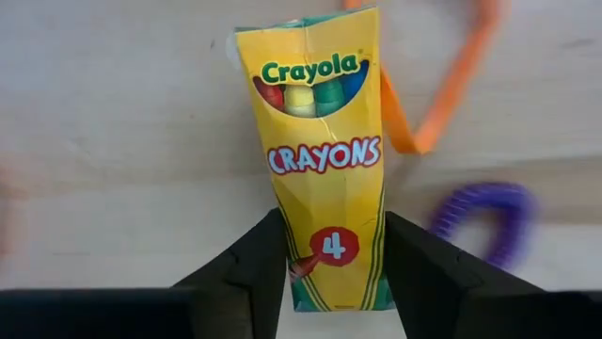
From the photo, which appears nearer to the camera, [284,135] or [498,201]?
[284,135]

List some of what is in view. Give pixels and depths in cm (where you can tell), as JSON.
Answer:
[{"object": "yellow four-crayon box", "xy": [324, 161], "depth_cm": 7.7}, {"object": "purple coil", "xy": [489, 217], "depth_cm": 11.2}, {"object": "orange band", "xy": [442, 89]}]

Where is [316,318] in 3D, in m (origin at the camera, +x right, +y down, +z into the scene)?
(0.006, 0.064, 0.133)

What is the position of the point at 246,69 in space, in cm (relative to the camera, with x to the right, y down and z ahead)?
(-1.3, -2.4, 7.2)

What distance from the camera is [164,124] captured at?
10.1 cm

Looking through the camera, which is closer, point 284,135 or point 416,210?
point 284,135

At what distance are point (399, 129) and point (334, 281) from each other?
5.3 centimetres

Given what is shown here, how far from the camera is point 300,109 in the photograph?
73 mm

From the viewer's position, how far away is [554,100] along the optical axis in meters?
0.098

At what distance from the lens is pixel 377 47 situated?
0.070 m

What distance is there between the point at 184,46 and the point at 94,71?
0.030m

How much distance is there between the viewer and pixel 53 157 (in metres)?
0.105

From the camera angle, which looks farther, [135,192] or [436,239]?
[135,192]

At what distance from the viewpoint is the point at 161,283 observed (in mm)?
125

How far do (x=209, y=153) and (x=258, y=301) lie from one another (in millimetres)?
58

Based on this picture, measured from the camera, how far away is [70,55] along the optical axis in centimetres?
9.3

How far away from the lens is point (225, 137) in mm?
102

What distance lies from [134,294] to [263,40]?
2.24 inches
